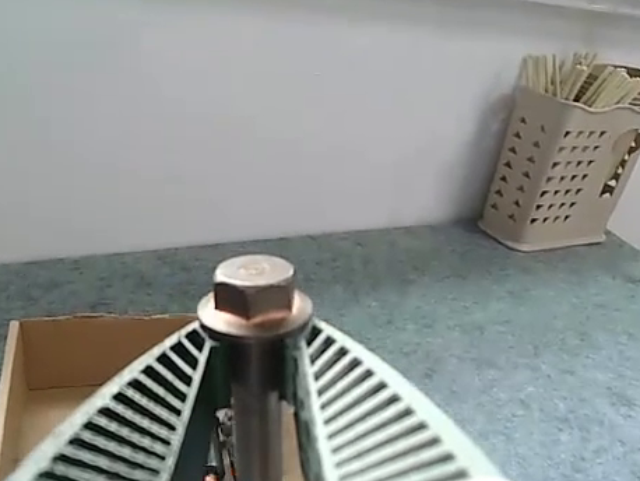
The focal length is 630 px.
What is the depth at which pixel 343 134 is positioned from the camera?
57.7cm

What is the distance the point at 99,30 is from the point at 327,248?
0.280 metres

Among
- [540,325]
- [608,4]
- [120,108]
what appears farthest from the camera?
[608,4]

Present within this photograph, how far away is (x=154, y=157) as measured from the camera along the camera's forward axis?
1.622 ft

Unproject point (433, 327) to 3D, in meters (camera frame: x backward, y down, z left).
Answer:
(-0.511, 0.069, -0.090)

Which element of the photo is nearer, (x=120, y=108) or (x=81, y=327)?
(x=81, y=327)

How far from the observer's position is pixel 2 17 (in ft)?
1.288

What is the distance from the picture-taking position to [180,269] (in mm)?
513

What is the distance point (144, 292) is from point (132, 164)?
0.102m

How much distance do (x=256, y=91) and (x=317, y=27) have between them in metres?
0.072

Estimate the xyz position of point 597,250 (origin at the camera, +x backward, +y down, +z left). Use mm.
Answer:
(-721, 11, -304)

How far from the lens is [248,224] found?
573mm

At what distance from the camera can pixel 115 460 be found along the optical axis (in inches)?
3.51

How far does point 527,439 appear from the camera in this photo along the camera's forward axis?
1.369ft

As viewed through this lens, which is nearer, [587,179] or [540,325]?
[540,325]

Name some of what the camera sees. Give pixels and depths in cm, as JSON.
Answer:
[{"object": "bolt", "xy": [255, 292], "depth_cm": 10.8}]

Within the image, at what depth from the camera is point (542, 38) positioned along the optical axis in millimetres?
641

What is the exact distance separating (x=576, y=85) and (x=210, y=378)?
63.1 centimetres
